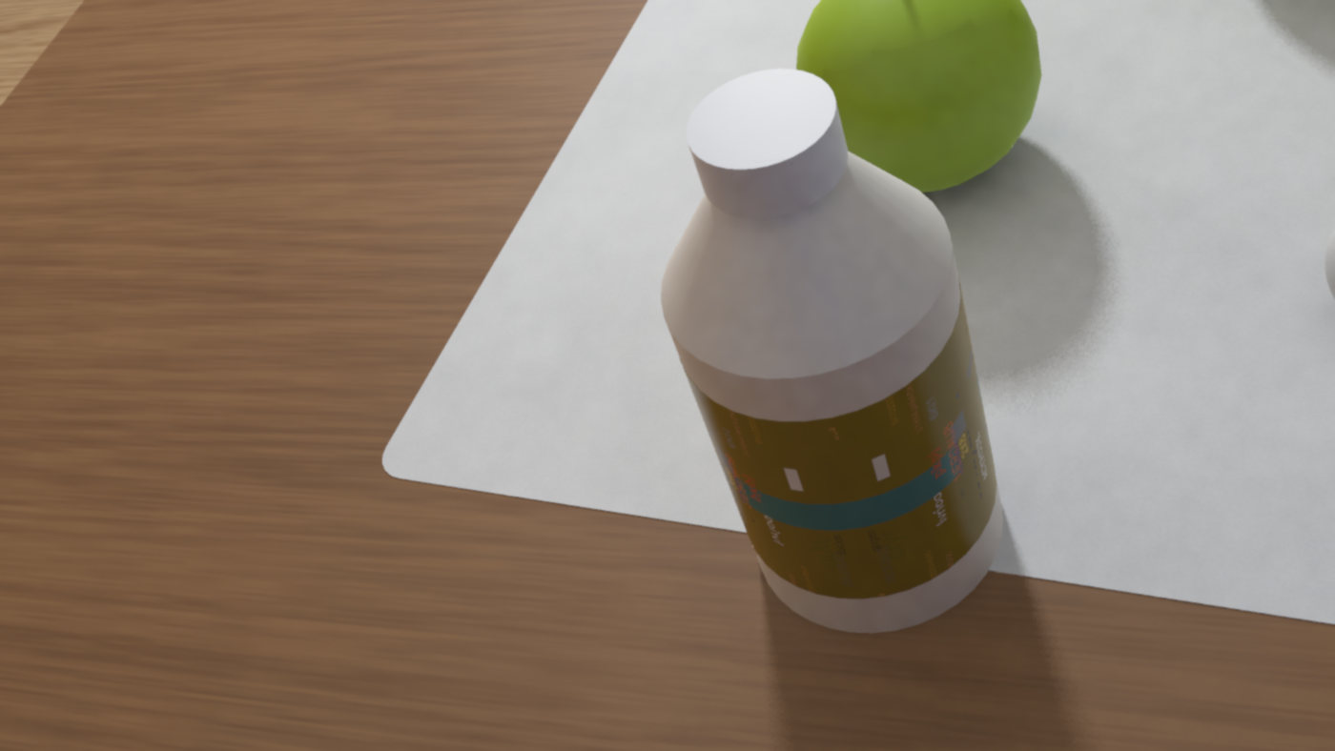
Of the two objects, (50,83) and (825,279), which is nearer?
(825,279)

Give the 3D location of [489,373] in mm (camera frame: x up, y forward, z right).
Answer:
(1, 483, -54)

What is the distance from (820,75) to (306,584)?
0.673 ft

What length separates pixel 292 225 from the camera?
1.842 ft

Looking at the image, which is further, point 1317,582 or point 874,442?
point 1317,582

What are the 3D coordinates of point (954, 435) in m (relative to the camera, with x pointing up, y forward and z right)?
(-0.013, 0.348, 0.063)

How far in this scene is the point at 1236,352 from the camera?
1.353ft

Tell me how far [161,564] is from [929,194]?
10.04 inches

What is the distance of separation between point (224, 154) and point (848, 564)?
343 millimetres

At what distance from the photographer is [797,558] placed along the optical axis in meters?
0.370

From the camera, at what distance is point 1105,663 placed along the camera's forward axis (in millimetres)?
363

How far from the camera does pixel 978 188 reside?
0.480 m

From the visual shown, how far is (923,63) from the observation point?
43.6 centimetres

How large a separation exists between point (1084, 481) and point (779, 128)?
145 mm

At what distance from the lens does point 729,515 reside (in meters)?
0.421

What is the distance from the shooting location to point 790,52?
551 mm

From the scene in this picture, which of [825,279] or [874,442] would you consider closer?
[825,279]
